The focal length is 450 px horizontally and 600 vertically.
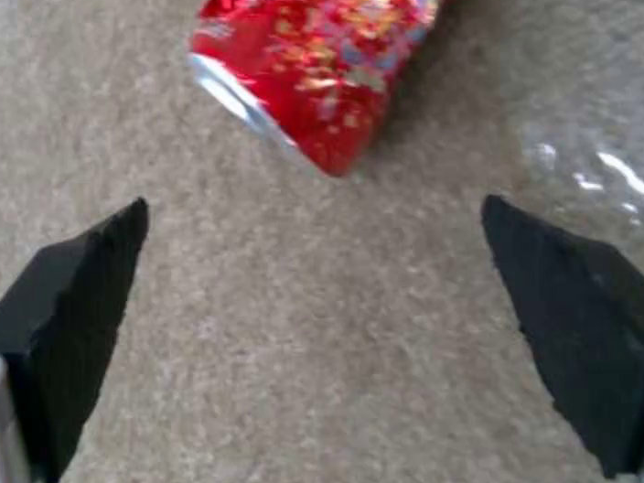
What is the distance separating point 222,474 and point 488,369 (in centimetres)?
11.0

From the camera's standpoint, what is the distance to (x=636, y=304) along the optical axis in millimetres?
86

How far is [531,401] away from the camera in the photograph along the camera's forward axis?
13.4 cm

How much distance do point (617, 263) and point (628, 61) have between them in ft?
0.166

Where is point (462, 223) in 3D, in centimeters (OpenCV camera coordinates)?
(4.2, -0.4, 14.1)

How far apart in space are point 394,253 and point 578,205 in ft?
0.171

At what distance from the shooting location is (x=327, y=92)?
12.5cm

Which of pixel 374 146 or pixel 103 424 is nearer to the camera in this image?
pixel 374 146

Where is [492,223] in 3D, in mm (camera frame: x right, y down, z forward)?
(46, -4, 125)

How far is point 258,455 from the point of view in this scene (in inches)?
6.92

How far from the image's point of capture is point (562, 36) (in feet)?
0.422

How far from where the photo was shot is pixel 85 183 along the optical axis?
219 millimetres

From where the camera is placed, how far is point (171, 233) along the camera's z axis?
194mm

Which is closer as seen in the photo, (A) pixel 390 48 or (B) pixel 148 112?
(A) pixel 390 48

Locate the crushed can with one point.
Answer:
[327, 20]

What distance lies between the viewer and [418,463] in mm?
149

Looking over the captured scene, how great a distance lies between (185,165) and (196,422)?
8.3 centimetres

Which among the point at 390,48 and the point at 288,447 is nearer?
the point at 390,48
